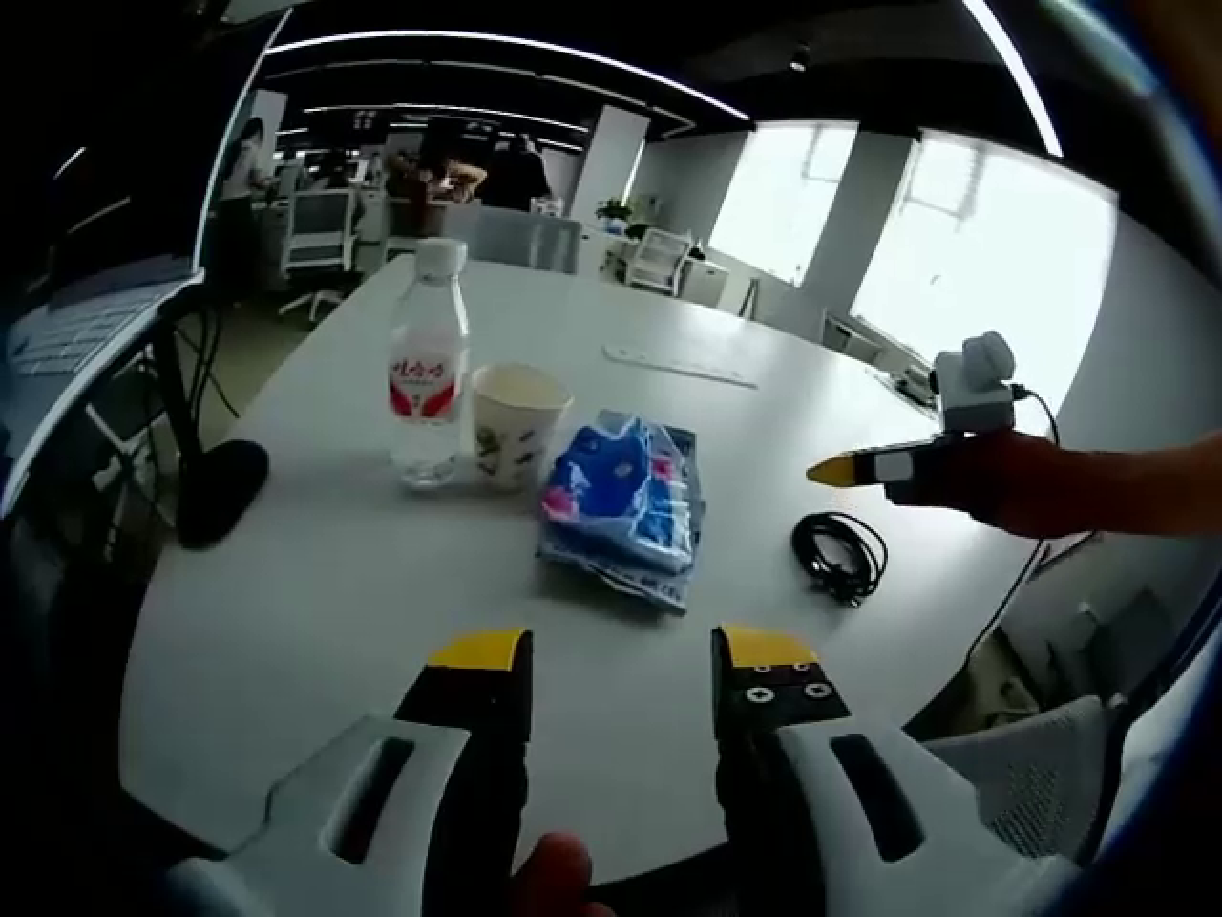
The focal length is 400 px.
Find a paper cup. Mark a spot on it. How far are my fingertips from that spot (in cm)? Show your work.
Where the fingertips would meet: pixel (614, 610), depth ≈ 12.4 cm
Paper cup: pixel (510, 457), depth ≈ 27.9 cm
Ahead = object depth − fingertip depth = 27.9 − 12.4 = 15.5 cm
Right of the fingertips ≈ -7.7 cm
Down from the fingertips ≈ -4.9 cm
Total distance = √(ahead² + right² + down²) = √(15.5² + (-7.7)² + (-4.9)²) = 18.0 cm
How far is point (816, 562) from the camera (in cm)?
31.6
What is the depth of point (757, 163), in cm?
358.4
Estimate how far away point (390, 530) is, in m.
0.235
